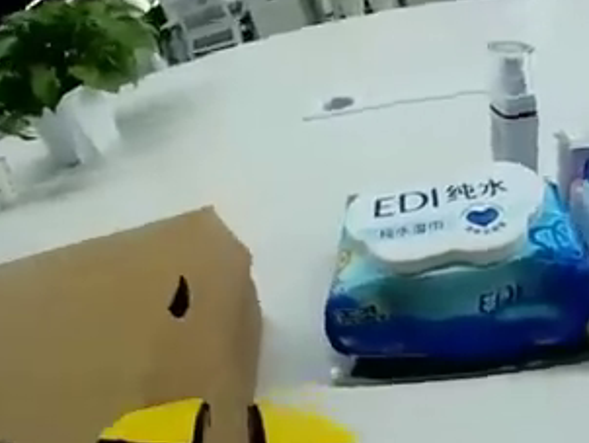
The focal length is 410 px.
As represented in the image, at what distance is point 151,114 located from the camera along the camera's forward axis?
0.778m

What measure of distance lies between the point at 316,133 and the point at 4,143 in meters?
1.440

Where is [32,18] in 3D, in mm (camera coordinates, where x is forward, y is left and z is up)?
(492, 399, 323)

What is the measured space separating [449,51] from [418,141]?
289 millimetres

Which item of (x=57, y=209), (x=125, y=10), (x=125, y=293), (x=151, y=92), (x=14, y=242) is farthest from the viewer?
(x=151, y=92)

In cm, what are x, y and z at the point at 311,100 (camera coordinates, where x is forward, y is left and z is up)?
(56.4, -2.6, 16.9)

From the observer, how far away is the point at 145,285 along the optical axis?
17.2cm

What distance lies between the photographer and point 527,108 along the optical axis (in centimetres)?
21.8

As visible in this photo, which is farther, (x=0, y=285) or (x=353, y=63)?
(x=353, y=63)

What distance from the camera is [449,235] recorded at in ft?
0.602

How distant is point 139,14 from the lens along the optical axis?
24.99 inches

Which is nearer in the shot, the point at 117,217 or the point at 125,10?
the point at 117,217

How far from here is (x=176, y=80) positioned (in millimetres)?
959

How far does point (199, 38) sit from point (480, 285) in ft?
11.256

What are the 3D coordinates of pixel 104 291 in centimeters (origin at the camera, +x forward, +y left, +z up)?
(17.6, 8.8, -3.4)

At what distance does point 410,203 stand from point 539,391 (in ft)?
0.400

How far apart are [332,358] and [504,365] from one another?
0.324 ft

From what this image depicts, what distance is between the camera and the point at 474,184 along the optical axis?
205 millimetres

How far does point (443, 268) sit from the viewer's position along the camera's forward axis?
0.179 m

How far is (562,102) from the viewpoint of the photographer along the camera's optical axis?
0.372 meters

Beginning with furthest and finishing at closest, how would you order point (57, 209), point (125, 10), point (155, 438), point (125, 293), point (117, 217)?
point (125, 10)
point (57, 209)
point (117, 217)
point (125, 293)
point (155, 438)

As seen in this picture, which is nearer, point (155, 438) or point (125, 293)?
point (155, 438)

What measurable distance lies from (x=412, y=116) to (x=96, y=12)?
21.10 inches
